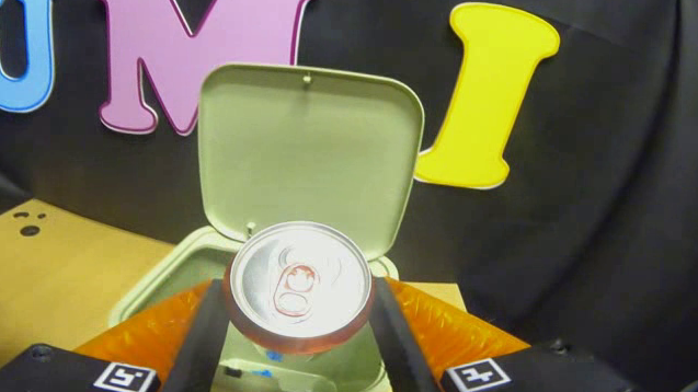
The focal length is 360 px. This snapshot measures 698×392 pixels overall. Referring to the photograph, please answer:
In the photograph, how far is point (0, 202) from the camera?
595 millimetres

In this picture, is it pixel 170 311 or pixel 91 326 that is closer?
pixel 170 311

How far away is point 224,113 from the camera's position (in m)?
0.27

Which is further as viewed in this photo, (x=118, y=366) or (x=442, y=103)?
(x=442, y=103)

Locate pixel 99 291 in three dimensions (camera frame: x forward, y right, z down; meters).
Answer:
(0.510, -0.443, 0.228)

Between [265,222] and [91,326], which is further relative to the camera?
[91,326]

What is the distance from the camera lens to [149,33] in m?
0.38

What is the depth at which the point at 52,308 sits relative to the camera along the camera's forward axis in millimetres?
427

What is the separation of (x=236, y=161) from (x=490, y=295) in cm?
61.5

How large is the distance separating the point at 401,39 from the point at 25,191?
0.95 m

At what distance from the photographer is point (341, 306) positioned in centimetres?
12.8

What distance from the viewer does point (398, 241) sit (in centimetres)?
59.1

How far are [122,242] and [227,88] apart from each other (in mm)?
610

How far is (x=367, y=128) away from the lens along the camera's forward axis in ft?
0.88

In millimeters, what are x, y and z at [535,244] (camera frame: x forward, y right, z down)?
(578, 343, 115)

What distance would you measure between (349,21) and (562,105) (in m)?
0.33

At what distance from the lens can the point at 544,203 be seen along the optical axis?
522 millimetres
